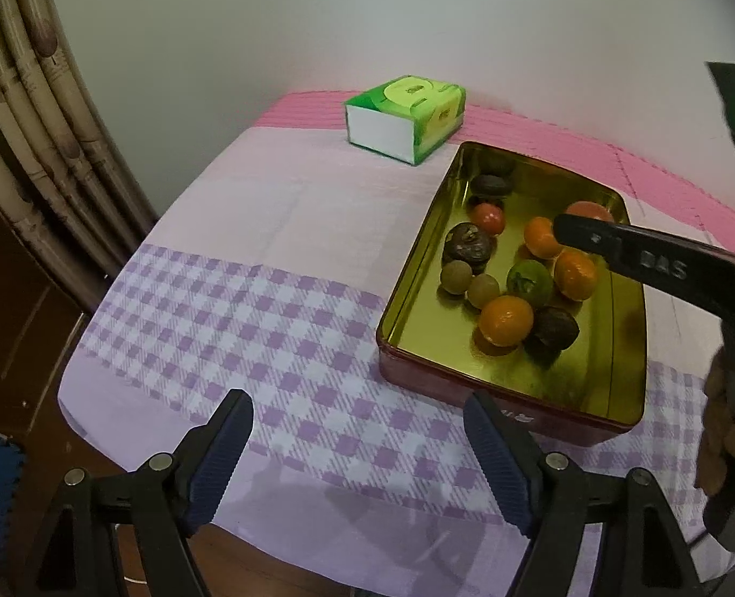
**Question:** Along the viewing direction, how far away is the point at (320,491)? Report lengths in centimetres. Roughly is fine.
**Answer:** 17 centimetres.

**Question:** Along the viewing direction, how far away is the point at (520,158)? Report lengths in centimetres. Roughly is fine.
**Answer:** 28 centimetres.

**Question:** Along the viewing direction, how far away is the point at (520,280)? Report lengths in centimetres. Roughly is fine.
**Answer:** 22 centimetres.

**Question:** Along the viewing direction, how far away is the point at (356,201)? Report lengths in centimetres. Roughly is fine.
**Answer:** 31 centimetres.

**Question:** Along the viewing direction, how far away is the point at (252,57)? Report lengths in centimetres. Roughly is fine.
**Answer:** 46 centimetres.

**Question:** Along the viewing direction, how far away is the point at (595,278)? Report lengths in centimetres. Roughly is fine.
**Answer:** 21 centimetres.

